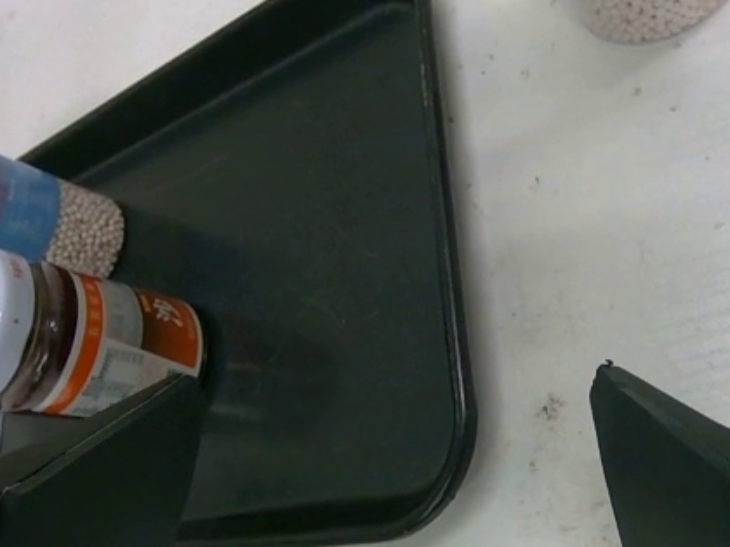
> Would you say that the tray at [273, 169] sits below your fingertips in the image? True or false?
False.
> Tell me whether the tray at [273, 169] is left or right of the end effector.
Left.
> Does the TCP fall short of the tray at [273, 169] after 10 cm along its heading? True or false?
True.
